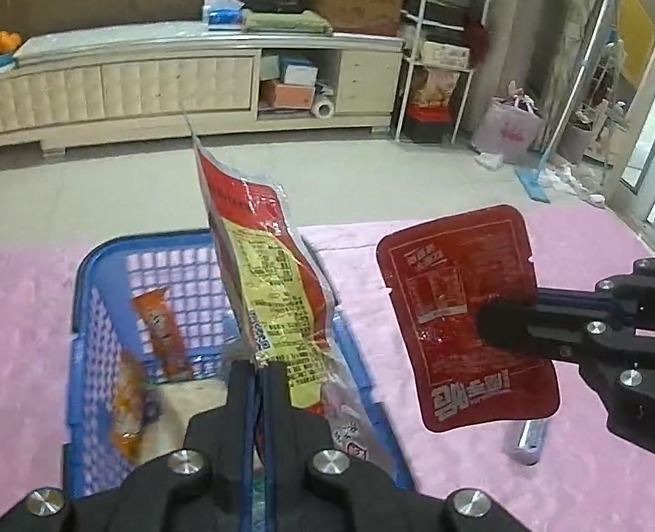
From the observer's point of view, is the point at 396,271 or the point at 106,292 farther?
the point at 106,292

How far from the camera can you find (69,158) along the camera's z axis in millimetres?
1363

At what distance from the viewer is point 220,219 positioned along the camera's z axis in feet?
0.502

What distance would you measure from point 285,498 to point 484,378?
0.409ft

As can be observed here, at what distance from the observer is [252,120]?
1.571 meters

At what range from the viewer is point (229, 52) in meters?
1.372

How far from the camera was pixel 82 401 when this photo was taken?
206mm

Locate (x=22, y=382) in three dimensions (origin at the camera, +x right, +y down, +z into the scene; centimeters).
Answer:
(-26.1, 10.5, 31.9)

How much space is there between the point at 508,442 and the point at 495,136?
5.447 ft

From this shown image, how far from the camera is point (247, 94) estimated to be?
1.504 metres

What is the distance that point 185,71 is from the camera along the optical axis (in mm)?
1359

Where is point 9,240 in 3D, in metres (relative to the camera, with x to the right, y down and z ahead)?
(-0.872, -0.067, 1.027)

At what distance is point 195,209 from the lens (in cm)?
125.6

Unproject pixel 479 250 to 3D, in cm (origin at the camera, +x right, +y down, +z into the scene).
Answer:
(5.5, -0.5, 15.7)

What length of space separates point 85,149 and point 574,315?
1657 millimetres

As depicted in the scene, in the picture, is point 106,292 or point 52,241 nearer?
point 106,292

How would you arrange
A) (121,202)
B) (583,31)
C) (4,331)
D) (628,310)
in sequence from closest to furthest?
(628,310), (4,331), (121,202), (583,31)

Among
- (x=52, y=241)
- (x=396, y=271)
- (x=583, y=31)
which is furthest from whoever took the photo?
(x=583, y=31)

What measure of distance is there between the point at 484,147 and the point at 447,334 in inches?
72.53

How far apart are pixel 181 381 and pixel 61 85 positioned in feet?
4.372

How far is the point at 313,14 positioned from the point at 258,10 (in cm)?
20.8

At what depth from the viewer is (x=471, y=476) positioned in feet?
1.093

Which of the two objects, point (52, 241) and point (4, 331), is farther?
point (52, 241)
